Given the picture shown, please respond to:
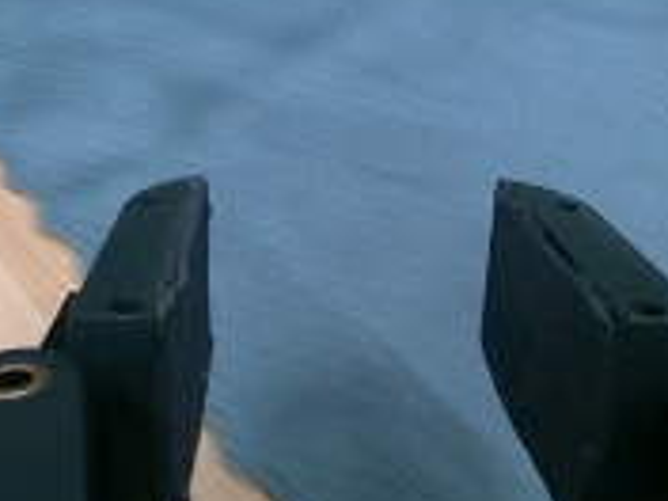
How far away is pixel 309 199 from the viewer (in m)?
0.144

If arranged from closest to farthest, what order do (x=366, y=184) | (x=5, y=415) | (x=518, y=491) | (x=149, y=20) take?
1. (x=5, y=415)
2. (x=518, y=491)
3. (x=366, y=184)
4. (x=149, y=20)

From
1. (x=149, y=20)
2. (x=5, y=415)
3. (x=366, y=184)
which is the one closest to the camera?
(x=5, y=415)

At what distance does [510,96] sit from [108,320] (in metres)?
0.105

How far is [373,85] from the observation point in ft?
0.517

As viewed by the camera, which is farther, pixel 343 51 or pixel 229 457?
pixel 343 51

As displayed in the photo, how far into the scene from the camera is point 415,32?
0.164 metres

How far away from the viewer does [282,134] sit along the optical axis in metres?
0.152

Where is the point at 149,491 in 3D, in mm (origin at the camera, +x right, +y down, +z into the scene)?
(-16, 21, 73)

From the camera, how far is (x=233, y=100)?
6.18 inches

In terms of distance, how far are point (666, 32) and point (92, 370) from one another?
0.443 feet

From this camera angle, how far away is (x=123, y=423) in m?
0.072

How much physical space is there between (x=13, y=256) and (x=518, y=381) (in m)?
0.091

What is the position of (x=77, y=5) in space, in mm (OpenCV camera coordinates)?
(-55, -53, 173)

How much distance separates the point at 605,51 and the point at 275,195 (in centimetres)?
7.0

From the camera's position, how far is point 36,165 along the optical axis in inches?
5.93

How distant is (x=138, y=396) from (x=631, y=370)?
0.139 ft

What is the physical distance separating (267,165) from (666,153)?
0.229 ft

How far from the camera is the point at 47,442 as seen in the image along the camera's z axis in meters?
0.060

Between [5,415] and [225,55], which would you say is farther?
[225,55]

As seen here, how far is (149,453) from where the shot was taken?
72 millimetres

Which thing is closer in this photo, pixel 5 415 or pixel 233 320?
pixel 5 415

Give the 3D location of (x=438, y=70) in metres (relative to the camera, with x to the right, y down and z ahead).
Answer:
(0.020, -0.035, 0.159)
